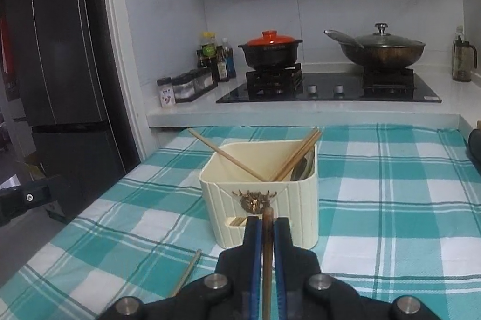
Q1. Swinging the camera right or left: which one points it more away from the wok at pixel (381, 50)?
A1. left

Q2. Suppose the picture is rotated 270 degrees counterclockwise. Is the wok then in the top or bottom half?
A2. bottom

